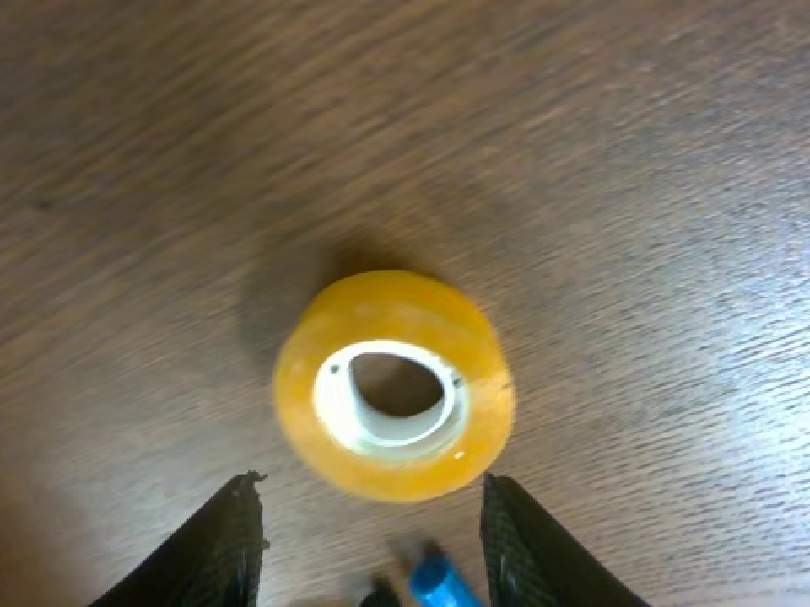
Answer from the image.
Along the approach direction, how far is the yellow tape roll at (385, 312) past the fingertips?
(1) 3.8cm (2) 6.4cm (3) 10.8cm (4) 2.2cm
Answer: 1
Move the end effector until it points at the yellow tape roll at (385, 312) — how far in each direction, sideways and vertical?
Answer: Right by 0.2cm; up by 1.8cm
